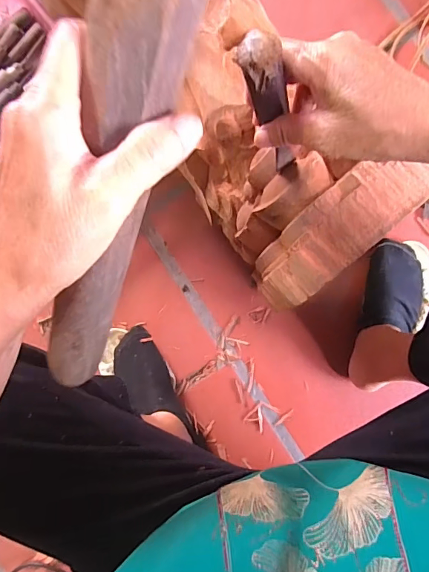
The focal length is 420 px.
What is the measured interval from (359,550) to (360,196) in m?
0.290

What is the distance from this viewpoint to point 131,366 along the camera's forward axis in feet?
2.083

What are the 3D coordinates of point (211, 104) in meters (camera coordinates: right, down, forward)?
(-0.003, -0.174, 0.437)

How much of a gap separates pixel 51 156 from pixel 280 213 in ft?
0.852

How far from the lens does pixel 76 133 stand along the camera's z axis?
20.2 cm

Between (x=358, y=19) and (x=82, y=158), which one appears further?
(x=358, y=19)

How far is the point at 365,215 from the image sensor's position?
395 mm

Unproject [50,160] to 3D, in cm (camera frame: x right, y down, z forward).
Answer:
(-7.2, -5.4, 19.3)

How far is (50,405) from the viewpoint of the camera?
340 millimetres

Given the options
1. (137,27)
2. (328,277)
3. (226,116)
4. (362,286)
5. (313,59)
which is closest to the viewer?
(137,27)

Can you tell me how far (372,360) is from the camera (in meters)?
0.589

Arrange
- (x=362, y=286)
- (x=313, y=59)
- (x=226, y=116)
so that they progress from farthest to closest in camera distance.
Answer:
(x=362, y=286), (x=226, y=116), (x=313, y=59)

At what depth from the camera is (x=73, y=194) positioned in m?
0.194

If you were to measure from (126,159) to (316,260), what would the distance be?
239 millimetres

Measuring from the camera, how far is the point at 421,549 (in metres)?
0.220

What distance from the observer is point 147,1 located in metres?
0.190

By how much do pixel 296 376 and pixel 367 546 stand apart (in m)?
0.426

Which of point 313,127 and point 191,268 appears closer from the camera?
point 313,127

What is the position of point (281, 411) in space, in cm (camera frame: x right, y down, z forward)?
(10.8, 20.4, 66.5)

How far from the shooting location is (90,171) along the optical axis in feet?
0.657

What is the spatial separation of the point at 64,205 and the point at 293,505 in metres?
0.256

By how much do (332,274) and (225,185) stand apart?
16.5 centimetres

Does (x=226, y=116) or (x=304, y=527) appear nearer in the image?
(x=304, y=527)
